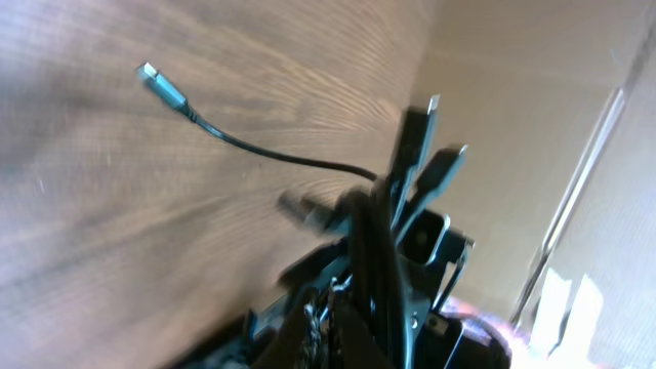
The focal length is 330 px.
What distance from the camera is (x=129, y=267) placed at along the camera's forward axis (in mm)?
288

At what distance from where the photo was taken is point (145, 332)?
13.04 inches

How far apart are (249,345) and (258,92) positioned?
0.338 meters

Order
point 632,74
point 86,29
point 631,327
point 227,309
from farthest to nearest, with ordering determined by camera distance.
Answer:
point 631,327, point 632,74, point 227,309, point 86,29

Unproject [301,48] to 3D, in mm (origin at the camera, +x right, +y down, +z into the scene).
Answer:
(-33, -163, 396)

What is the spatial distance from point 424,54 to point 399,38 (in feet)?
0.765

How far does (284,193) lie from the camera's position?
481 millimetres

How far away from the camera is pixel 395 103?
79.5 centimetres

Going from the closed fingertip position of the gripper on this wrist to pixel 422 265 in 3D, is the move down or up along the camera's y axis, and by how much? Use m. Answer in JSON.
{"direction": "down", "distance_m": 0.026}

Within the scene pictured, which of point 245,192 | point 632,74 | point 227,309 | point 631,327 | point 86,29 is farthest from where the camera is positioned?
point 631,327

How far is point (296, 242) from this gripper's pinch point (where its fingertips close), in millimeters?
486

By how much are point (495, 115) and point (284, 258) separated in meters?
0.627

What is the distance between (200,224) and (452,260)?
0.819 ft

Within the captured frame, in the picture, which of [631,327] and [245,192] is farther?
[631,327]

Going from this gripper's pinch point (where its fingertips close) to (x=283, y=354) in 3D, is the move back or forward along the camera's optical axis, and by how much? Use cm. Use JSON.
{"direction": "back", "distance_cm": 3.7}

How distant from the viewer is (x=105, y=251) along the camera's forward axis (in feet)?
0.860

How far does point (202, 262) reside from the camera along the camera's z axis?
374 millimetres

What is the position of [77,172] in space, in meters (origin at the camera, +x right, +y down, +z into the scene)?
(-0.171, -0.009, 0.224)

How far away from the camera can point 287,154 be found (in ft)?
1.478

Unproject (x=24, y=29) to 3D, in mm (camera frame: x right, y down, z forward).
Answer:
(-163, -83, 176)

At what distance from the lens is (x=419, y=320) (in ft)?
0.722

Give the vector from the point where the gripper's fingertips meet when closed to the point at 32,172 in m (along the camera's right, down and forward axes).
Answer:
(-0.181, -0.041, 0.106)

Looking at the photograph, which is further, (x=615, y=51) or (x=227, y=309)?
(x=615, y=51)

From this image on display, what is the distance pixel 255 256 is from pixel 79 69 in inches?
12.74

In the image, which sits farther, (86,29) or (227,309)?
(227,309)

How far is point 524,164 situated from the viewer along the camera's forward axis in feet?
2.627

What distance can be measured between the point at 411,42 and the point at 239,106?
0.549m
